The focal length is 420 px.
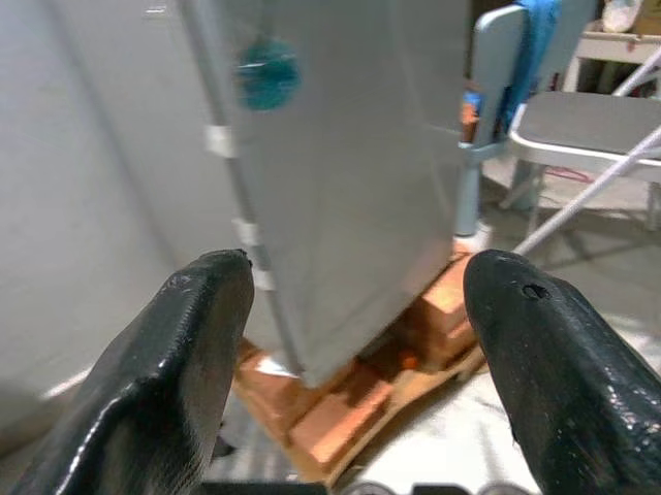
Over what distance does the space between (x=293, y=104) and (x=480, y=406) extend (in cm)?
72.4

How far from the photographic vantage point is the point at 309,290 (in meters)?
0.608

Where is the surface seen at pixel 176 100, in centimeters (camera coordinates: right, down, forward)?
(-16.6, -15.4, 44.4)

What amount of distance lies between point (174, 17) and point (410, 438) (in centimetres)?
80.6

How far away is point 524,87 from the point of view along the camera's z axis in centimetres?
105.6

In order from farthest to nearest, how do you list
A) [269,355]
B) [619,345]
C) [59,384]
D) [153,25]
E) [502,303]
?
[59,384], [269,355], [153,25], [502,303], [619,345]

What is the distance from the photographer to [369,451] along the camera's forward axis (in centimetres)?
82.5

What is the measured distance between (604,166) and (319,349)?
0.671m

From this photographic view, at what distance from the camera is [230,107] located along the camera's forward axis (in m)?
0.418

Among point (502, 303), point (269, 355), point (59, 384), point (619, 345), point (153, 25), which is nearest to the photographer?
point (619, 345)

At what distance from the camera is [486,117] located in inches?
44.13

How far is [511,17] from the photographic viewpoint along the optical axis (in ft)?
3.126

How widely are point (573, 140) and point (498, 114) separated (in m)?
0.276

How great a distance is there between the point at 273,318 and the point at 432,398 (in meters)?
0.477

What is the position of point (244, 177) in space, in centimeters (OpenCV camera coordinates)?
(-9.6, -7.4, 45.8)

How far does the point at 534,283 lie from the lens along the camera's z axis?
79mm

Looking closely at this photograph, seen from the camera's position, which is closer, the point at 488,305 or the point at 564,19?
the point at 488,305

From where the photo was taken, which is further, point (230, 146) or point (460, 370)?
point (460, 370)

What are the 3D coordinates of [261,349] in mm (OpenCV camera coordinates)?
(-124, 179, 733)

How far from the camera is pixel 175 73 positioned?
1.357 ft

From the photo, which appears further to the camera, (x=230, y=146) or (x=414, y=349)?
(x=414, y=349)

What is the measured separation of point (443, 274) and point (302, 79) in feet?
1.905

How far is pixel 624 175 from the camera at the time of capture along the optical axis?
841 mm
